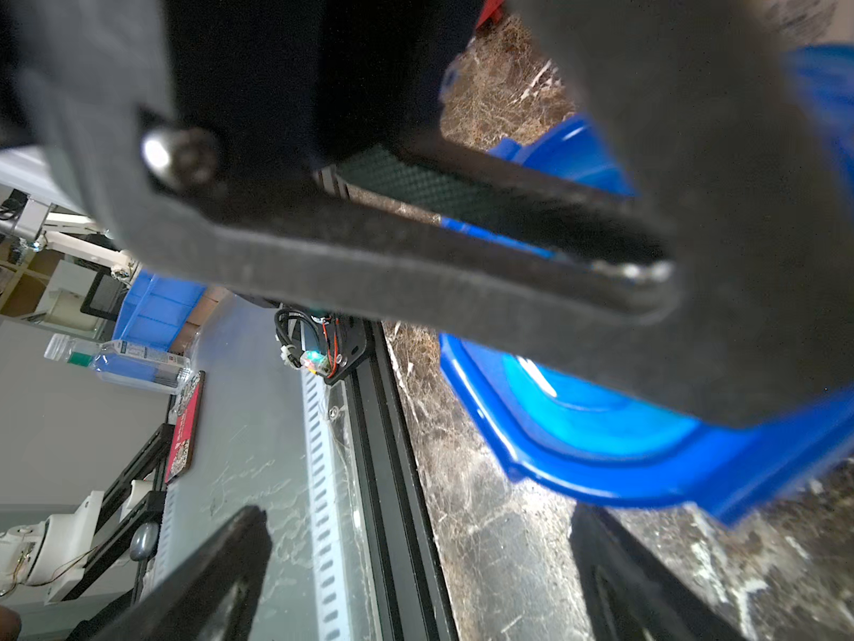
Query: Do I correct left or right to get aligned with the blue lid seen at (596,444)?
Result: Right!
